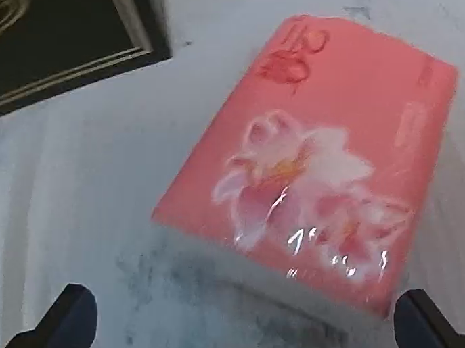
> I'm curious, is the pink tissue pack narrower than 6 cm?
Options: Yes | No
No
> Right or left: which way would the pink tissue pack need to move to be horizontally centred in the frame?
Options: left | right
left
